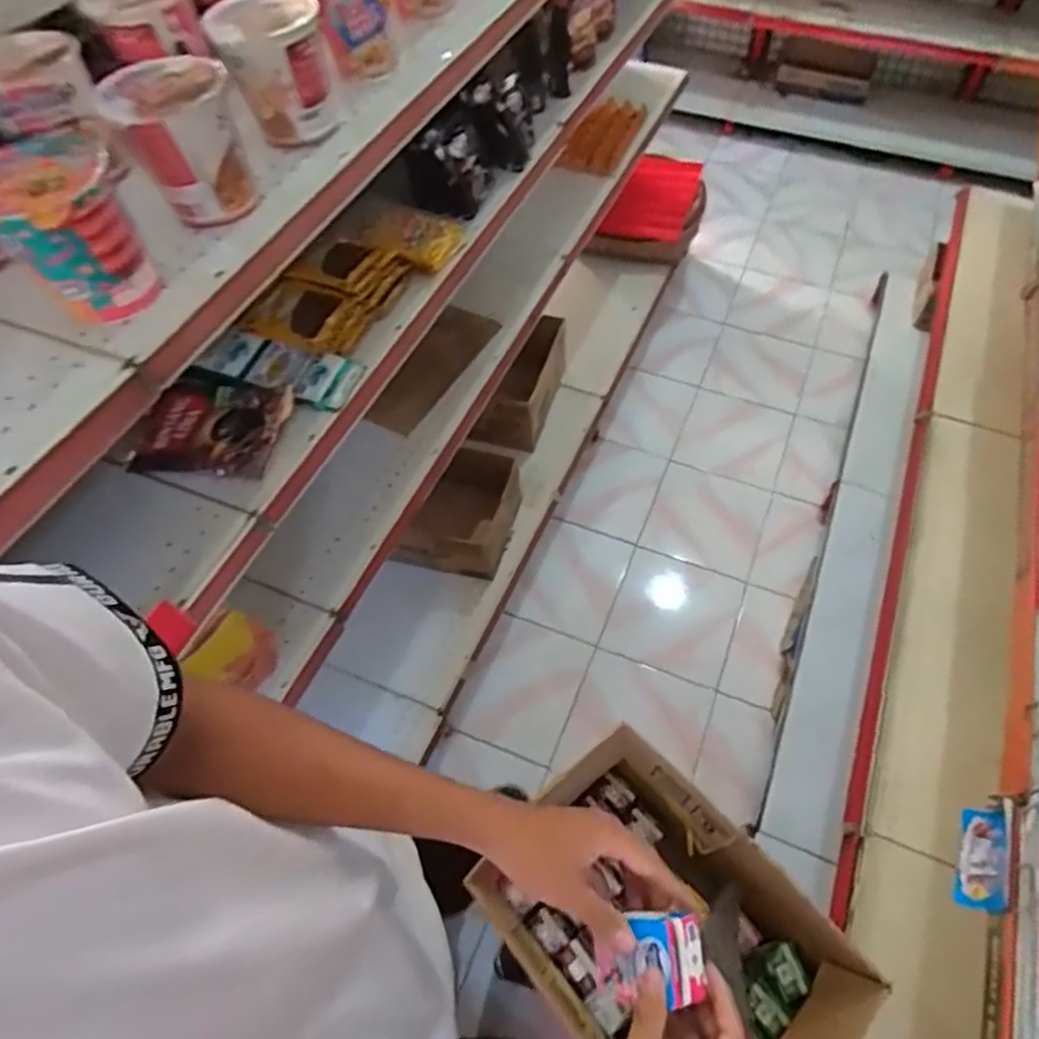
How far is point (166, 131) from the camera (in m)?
0.556
